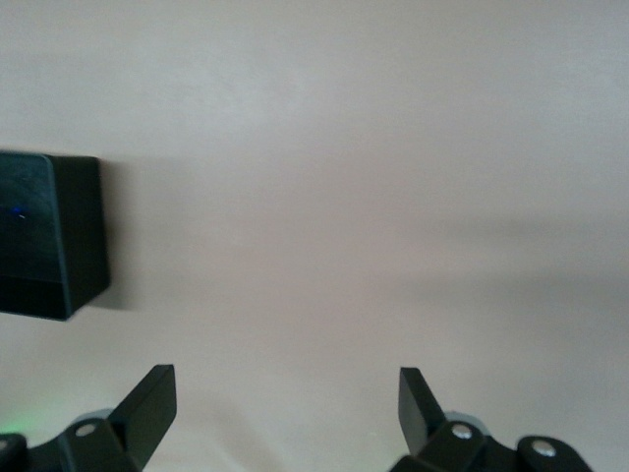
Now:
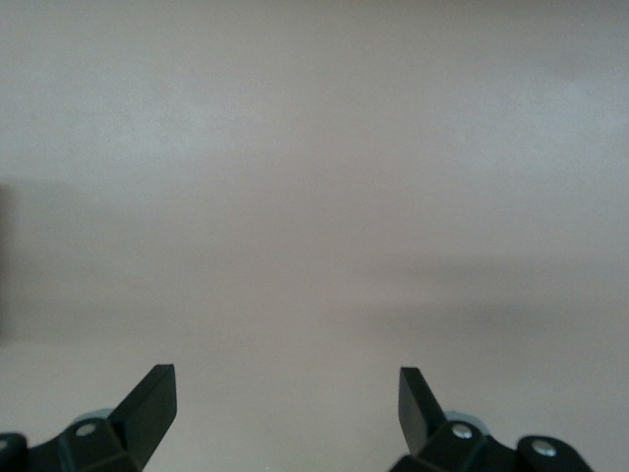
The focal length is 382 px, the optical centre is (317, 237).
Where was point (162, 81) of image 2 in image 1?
[264, 46]
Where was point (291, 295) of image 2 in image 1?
[398, 265]
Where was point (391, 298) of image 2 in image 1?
[508, 268]
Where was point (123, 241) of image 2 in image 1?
[230, 212]
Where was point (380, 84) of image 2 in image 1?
[504, 27]
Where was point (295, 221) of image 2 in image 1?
[403, 188]
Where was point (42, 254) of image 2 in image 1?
[158, 226]
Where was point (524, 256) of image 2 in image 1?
out of view
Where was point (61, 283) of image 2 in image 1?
[175, 254]
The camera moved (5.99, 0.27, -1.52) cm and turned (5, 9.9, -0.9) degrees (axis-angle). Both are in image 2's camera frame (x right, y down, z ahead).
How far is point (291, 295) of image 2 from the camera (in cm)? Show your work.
Same point in image 1: (398, 265)
Lens distortion: small
Corrected for the turn = (398, 265) rotated by (-5, -9.9, 0.9) degrees = (331, 299)
Parallax in x = 331 - 291 = 40 px
Pixels from centre = 331 - 317 = 14 px
Depth = (focal length * move right - pixels from centre * move ahead) / parallax = (382 * 5.99 - 14 * (-1.52)) / 40 = (2288.18 - (-21.28)) / 40 = 2309.46 / 40 = 57.7 cm
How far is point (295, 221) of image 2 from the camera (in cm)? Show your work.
Same point in image 1: (403, 188)
Lens distortion: small
Corrected for the turn = (403, 188) rotated by (-5, -9.9, 0.9) degrees = (336, 223)
Parallax in x = 336 - 295 = 41 px
Pixels from centre = 336 - 317 = 19 px
Depth = (focal length * move right - pixels from centre * move ahead) / parallax = (382 * 5.99 - 19 * (-1.52)) / 41 = (2288.18 - (-28.88)) / 41 = 2317.06 / 41 = 56.5 cm
